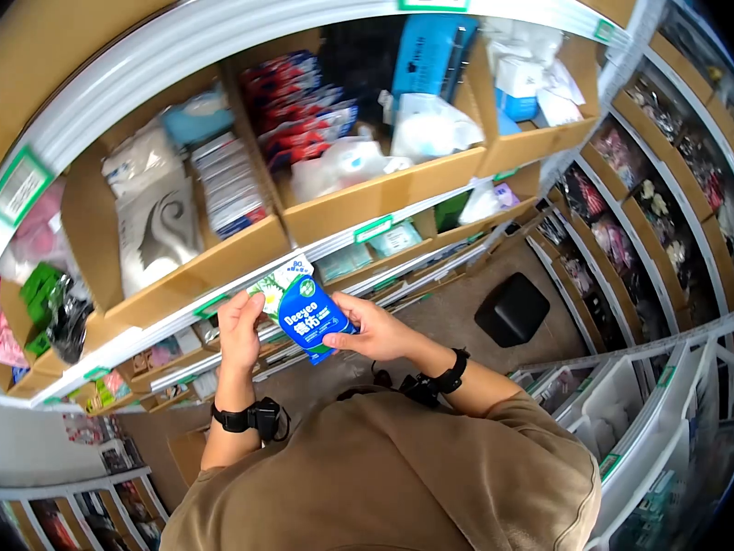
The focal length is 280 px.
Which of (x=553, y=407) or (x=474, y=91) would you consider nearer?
(x=474, y=91)

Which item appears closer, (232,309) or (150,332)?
(232,309)

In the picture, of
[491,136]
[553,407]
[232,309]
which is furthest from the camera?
[553,407]

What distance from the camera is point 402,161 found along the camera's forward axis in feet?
1.247

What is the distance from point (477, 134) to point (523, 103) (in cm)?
27.6

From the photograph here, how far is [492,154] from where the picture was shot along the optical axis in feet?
1.269

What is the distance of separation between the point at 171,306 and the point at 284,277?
20.3 cm

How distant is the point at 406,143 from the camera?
37.2 centimetres

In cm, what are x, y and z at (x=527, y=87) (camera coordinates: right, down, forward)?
(35.3, -40.2, 43.7)

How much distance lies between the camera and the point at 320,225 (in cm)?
41.4

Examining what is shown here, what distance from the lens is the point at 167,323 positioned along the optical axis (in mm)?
369

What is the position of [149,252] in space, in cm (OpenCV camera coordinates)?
(-33.4, -3.4, 34.0)

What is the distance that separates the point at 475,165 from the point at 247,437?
1.800 feet

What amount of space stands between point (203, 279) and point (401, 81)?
40.6cm

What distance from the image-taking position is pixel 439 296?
1687 mm

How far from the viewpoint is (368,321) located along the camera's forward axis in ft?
1.203

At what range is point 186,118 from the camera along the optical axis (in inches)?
15.70

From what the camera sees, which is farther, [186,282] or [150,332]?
[150,332]

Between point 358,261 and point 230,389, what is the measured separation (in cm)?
47.7

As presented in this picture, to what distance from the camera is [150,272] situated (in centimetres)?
32.9

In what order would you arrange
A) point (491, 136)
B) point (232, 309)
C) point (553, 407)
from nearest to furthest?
1. point (232, 309)
2. point (491, 136)
3. point (553, 407)

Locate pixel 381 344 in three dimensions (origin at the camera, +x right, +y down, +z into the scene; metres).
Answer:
(0.019, 0.089, 0.360)

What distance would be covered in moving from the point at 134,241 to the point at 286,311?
0.306 meters
